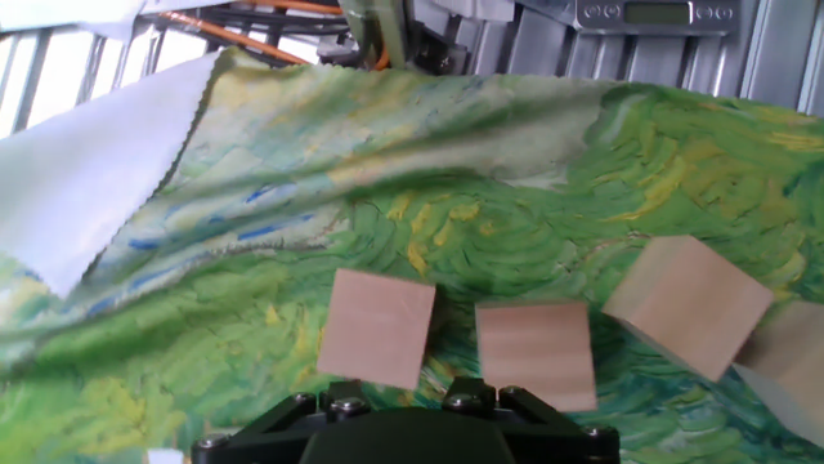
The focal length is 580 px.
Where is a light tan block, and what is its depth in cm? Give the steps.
Position in the image: (533, 334)
Edges: (479, 357), (591, 357)
Size in pixels = 591 - 479 = 112 px
Actual size ≈ 6.2 cm
Depth = focal length × actual size / size in pixels = 580 × 6.2 / 112 = 32.1 cm
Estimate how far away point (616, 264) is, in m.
0.385
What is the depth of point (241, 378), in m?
0.391
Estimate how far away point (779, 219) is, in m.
0.384
